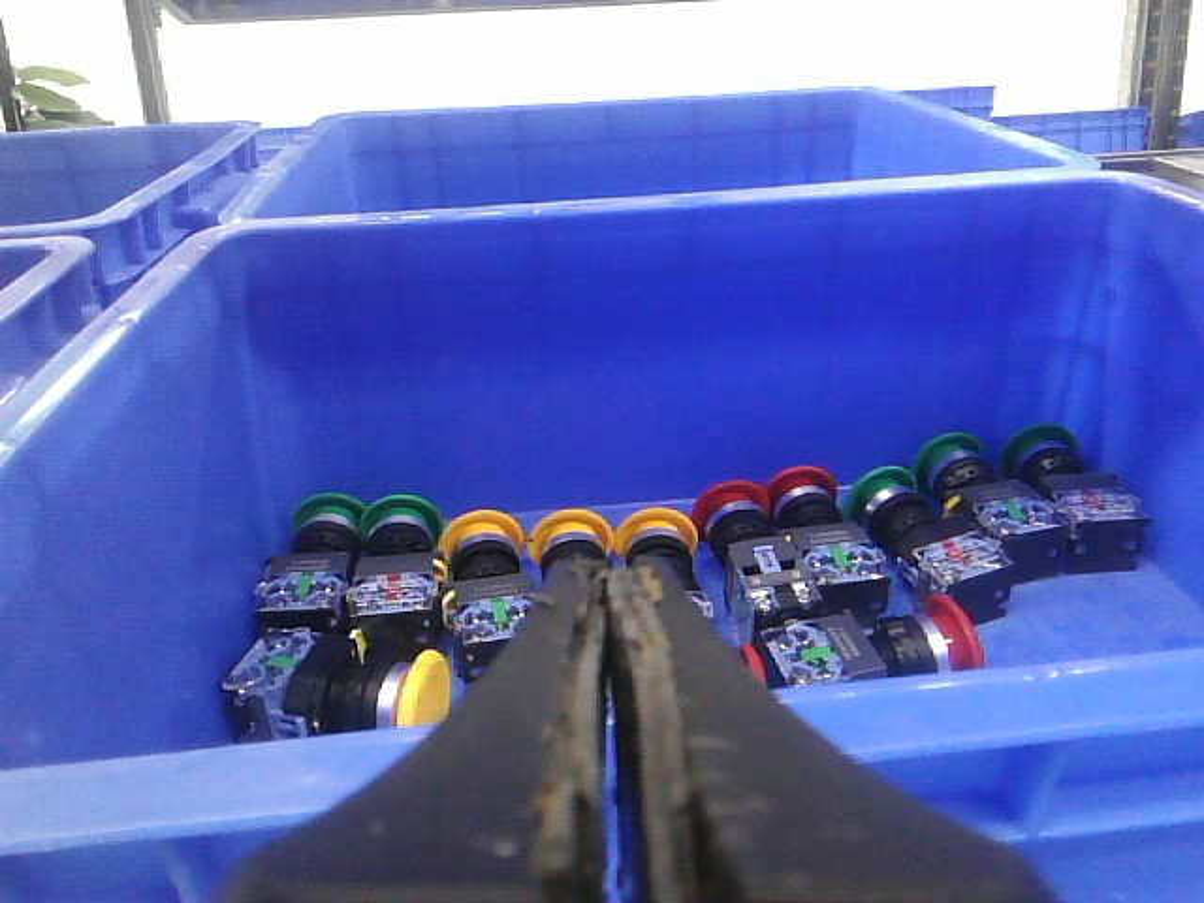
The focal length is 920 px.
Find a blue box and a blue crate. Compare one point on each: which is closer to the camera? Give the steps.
Blue box: pixel (508, 155), depth ~ 72.0 cm
Blue crate: pixel (126, 202), depth ~ 45.3 cm
Compare the depths: 45.3 < 72.0
Closer: blue crate
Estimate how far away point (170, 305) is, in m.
0.332
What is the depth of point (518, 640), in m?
0.099
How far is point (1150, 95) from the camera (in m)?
1.910
